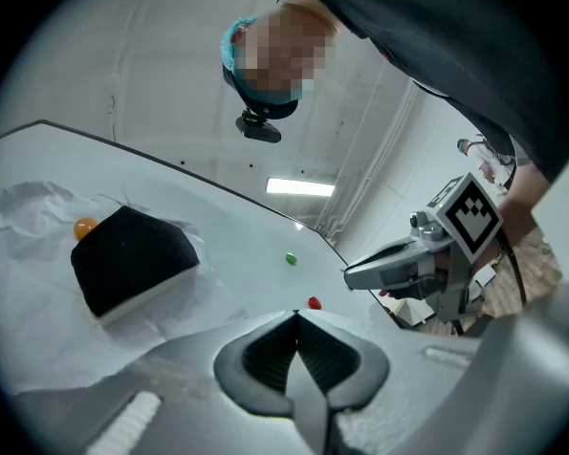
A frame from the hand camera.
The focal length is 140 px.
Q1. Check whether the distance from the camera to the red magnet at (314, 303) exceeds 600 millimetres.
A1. no

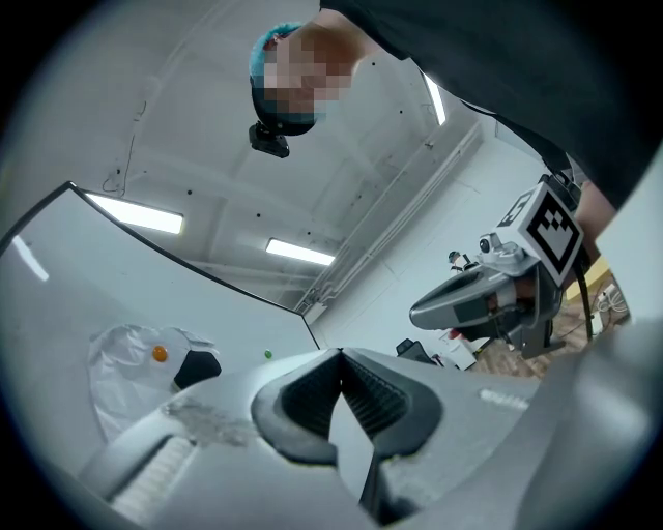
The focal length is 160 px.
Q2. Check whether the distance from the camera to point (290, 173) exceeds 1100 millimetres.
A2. yes

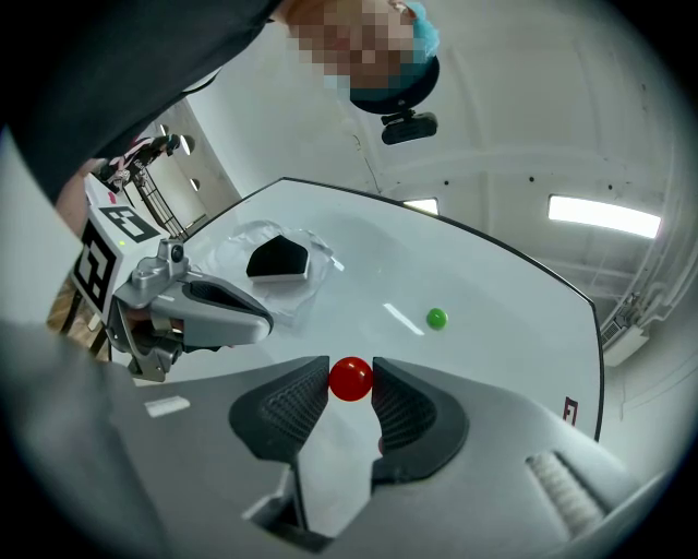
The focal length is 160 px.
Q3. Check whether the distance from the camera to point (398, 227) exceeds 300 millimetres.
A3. yes

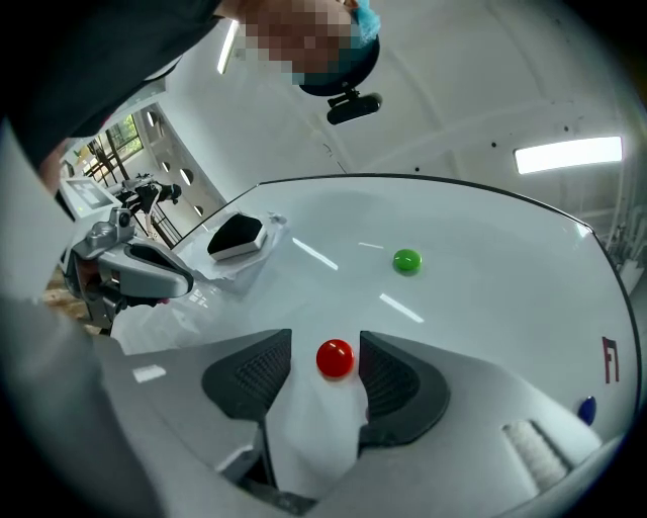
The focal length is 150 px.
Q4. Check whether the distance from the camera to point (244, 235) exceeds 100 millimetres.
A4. yes

